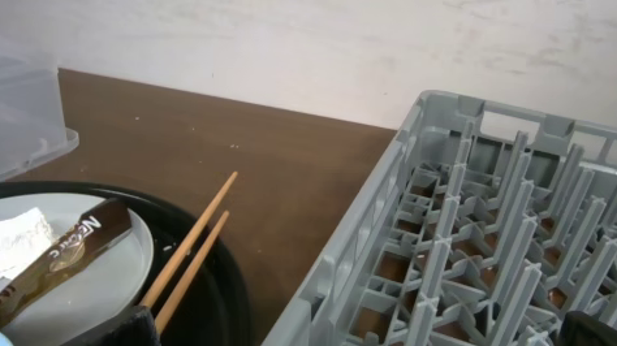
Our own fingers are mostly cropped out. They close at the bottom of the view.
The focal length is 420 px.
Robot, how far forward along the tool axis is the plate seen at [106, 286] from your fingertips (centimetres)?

Approx. 16.9cm.

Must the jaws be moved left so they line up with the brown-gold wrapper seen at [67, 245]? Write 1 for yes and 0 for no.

1

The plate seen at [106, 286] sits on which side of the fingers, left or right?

Left.

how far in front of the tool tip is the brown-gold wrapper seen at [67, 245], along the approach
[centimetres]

Approx. 17.3cm.

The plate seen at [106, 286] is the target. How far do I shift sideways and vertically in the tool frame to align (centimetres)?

18.2cm left and 12.8cm down.

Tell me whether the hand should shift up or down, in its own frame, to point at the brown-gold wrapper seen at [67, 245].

Down.

